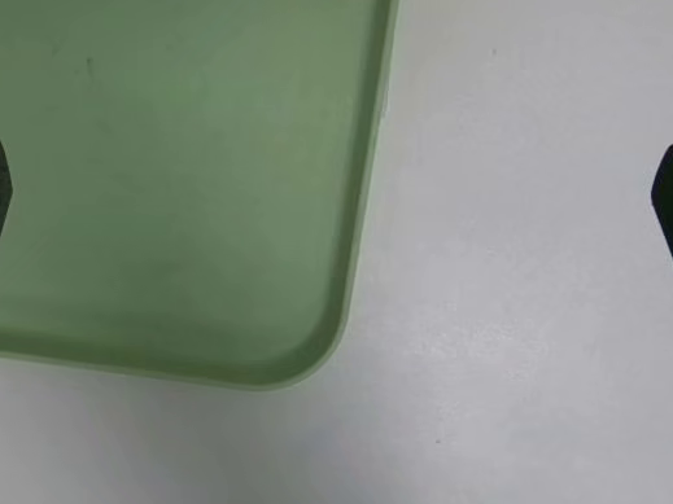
The tray at (197,281) sits 32.9 cm from the camera.
The spot at (153,407) lies at roughly 34.0 cm from the camera.
Looking through the camera, the spot at (454,201) is about 33.3 cm away.
The spot at (646,410) appears at a camera distance of 35.9 cm.
